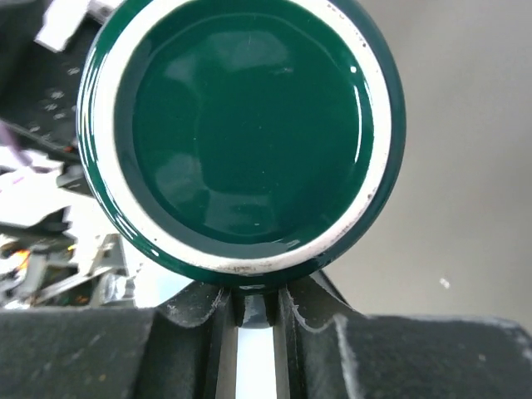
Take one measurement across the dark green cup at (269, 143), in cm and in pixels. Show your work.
True size ≈ 8.5 cm
Endpoints: (80, 143), (403, 143)
Size in the image = 403 − 80 = 323 px
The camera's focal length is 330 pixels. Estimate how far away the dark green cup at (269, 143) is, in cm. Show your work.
Depth = focal length × true size / size in the image = 330 × 8.5 / 323 = 8.7 cm
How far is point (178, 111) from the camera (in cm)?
8.7
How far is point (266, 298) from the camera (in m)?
0.100
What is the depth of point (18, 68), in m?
0.175
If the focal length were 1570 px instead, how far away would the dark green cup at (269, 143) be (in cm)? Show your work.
Depth = focal length × true size / size in the image = 1570 × 8.5 / 323 = 41.3 cm
